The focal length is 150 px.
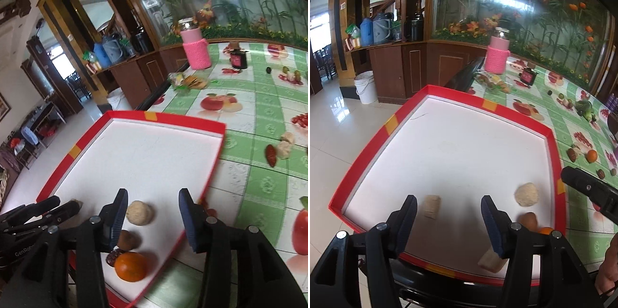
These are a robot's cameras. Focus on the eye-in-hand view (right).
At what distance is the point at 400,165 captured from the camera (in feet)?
0.555

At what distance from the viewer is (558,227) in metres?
0.143

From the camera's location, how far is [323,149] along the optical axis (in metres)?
0.964

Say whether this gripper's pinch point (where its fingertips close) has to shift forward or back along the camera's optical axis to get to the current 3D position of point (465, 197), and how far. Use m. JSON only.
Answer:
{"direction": "forward", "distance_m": 0.034}

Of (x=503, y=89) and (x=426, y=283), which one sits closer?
(x=426, y=283)

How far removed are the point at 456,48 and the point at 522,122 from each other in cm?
122.6

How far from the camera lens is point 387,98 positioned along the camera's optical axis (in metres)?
1.451

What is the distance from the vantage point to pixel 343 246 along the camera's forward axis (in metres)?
0.044

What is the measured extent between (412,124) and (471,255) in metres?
0.198

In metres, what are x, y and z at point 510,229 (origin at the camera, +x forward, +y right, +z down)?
(0.073, 0.028, 0.043)

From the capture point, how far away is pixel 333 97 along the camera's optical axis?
1.558m

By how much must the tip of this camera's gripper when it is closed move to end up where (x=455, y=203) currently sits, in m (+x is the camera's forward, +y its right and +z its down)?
(0.028, 0.005, 0.014)

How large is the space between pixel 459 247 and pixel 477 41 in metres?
1.450

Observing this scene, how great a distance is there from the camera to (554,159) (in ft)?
0.707

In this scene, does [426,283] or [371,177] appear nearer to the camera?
[426,283]

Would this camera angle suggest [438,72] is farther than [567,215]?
Yes

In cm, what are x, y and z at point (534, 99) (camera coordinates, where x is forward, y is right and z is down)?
(40.2, 22.7, -17.4)

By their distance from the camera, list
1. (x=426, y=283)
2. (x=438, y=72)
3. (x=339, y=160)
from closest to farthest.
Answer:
(x=426, y=283), (x=339, y=160), (x=438, y=72)

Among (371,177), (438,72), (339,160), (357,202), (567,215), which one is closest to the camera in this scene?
(357,202)

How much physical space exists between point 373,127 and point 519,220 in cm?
147.1

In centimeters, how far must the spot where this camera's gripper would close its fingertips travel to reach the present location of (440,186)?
3.8

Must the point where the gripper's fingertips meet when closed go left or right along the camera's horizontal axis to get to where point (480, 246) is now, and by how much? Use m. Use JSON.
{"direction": "right", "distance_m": 0.033}

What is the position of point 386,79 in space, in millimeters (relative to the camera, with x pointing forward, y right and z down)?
(1259, -812, -815)

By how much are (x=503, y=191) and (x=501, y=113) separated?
15.1cm

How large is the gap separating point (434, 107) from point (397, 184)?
6.28 inches

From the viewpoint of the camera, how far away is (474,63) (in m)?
0.527

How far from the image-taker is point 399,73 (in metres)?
1.197
